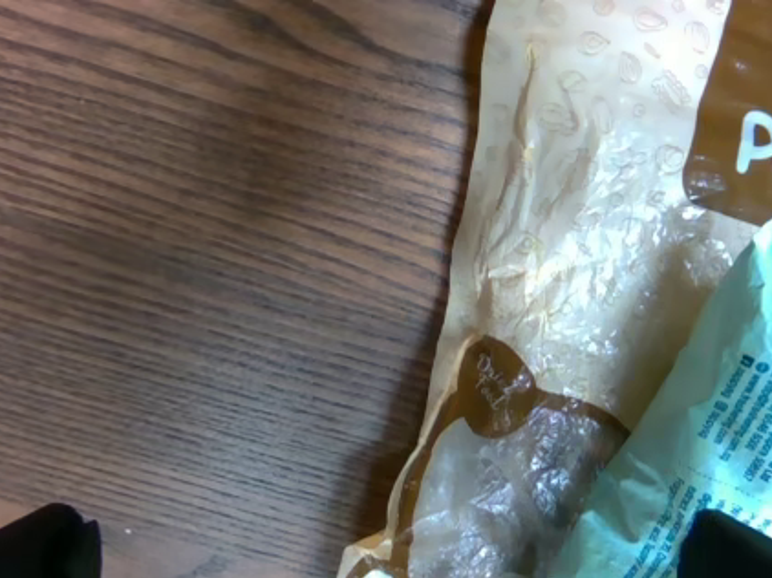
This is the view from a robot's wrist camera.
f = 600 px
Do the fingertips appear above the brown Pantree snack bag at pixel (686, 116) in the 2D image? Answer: Nope.
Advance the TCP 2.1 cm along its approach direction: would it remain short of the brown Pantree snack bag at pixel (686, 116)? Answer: Yep.
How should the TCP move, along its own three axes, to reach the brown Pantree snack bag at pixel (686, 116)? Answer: Right by 6.0 cm, up by 6.0 cm and forward by 4.8 cm.
